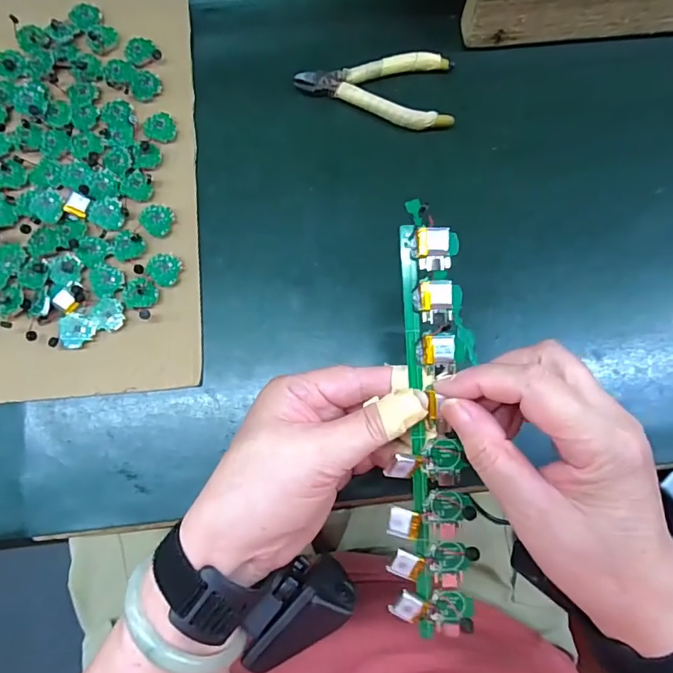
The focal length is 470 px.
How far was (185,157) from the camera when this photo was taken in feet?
1.221

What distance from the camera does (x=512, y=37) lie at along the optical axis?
38.7 centimetres

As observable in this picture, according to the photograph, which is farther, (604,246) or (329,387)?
(604,246)

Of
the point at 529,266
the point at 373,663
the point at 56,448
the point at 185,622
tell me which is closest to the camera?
the point at 185,622

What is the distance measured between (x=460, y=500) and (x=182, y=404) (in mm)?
199

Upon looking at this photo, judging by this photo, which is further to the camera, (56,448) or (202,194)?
(202,194)

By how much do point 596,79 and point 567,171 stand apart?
93mm

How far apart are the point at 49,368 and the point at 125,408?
6.0 centimetres

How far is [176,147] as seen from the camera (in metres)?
0.372

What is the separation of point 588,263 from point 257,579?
316mm

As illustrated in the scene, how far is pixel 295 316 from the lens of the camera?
1.159 ft

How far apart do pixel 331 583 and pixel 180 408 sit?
16.3 centimetres

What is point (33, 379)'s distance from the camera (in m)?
0.334

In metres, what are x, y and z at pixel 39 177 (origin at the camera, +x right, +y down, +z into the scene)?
(-0.226, -0.121, 0.360)

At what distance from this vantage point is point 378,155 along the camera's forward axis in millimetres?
379

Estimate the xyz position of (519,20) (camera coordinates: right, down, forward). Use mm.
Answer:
(144, -248, 372)

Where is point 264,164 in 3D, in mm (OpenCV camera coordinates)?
(-58, -137, 377)

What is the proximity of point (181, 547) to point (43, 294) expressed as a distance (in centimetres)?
22.0

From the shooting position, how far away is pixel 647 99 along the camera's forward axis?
1.287 ft

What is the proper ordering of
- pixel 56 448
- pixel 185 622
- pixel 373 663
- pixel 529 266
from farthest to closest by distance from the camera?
pixel 529 266
pixel 56 448
pixel 373 663
pixel 185 622

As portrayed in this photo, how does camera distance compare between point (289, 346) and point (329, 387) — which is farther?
point (289, 346)

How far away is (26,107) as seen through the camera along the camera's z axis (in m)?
0.364

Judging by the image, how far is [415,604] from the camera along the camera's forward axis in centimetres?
25.2
